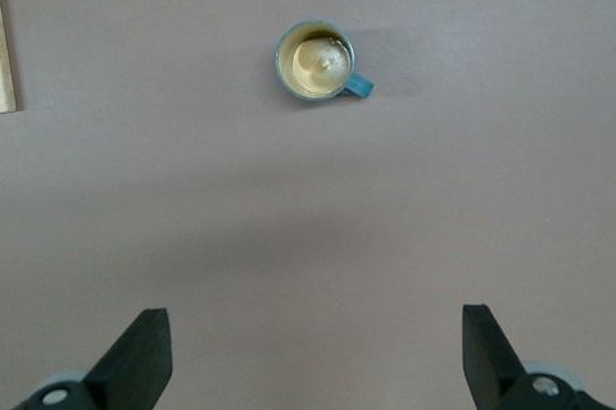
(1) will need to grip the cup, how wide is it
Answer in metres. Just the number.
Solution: 0.094
